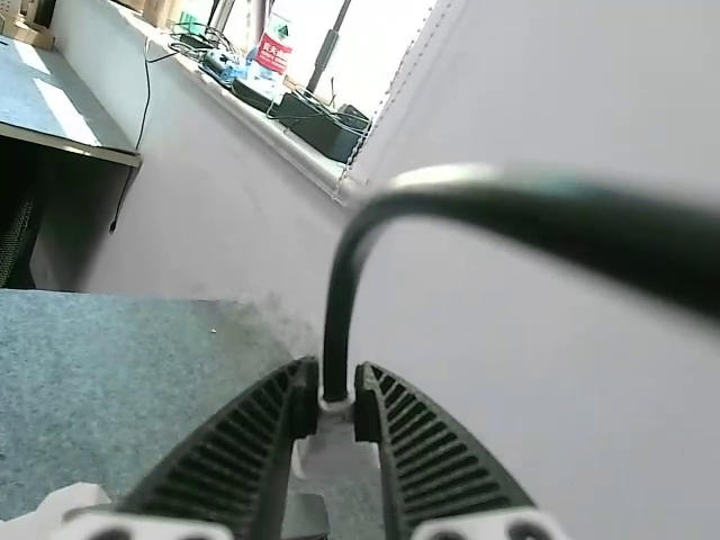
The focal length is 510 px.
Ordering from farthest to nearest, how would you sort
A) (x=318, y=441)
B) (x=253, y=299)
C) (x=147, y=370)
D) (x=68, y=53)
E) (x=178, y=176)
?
(x=68, y=53)
(x=178, y=176)
(x=253, y=299)
(x=147, y=370)
(x=318, y=441)

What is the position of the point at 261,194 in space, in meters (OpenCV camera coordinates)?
(-0.190, -0.133, 0.882)

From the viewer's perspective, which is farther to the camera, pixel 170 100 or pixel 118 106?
pixel 118 106

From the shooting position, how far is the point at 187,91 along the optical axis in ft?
3.651

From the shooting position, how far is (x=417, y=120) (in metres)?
0.659

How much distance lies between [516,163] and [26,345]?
1.865 feet

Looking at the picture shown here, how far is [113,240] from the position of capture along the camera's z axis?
4.396ft

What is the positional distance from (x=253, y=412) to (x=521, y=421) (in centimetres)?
47.8

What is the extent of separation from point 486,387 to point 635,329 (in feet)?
0.544

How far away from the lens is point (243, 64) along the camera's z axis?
96.9 centimetres

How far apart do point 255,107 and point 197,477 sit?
90.3cm

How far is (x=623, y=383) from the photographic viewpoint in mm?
460

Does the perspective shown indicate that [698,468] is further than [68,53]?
No

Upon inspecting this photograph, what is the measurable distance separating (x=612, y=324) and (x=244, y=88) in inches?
29.32

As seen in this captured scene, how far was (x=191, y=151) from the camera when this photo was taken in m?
1.078

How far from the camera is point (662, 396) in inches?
17.19

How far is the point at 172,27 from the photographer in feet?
3.994

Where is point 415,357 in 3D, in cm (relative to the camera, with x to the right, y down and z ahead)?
(5.5, 10.7, 62.4)

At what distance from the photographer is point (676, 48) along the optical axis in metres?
0.450

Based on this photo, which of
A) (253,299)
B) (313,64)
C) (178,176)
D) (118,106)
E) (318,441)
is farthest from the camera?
(118,106)

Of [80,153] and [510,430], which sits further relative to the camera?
[80,153]

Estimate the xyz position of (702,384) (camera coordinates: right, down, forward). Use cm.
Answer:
(26.9, 9.2, 41.3)

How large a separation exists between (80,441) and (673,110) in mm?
618
